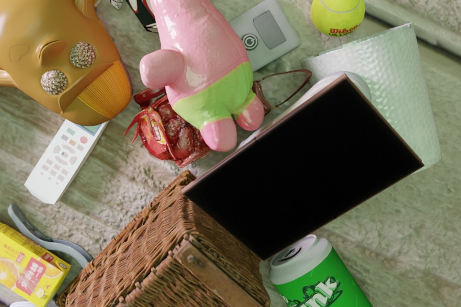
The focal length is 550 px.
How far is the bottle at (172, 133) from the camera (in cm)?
70.0
